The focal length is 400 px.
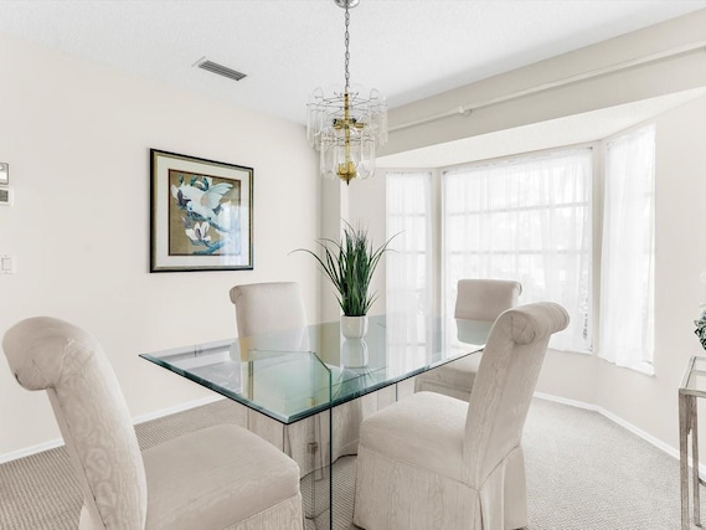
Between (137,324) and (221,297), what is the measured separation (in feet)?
2.30

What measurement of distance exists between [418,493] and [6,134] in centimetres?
307

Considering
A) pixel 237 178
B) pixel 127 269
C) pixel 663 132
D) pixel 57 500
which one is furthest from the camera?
pixel 237 178

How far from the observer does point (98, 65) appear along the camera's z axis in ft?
9.51

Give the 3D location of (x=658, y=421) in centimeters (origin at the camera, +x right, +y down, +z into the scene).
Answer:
(201, 103, 256)

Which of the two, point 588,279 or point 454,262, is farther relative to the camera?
point 454,262

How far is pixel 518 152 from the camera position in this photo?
3.58m

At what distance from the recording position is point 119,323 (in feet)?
9.87

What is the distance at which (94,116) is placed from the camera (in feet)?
9.48

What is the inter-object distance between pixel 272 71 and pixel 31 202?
5.95 ft

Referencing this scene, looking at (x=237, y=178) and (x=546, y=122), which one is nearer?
(x=546, y=122)

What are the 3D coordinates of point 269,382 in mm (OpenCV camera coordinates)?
(-327, 467, 1611)

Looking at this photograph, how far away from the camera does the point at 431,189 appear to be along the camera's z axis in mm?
4277

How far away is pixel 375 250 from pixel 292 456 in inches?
96.5

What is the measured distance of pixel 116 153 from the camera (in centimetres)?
299

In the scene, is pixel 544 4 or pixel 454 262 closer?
pixel 544 4

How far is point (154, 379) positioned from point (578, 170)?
3.79 meters

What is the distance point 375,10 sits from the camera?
225cm

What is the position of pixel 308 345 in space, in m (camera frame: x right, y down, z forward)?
(-0.24, 0.44, 2.21)

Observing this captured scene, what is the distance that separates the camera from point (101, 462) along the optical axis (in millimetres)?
991

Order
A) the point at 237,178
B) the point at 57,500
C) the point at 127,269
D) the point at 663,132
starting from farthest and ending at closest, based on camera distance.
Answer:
1. the point at 237,178
2. the point at 127,269
3. the point at 663,132
4. the point at 57,500

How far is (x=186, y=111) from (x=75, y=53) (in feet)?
2.55

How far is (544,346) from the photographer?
1.54 m
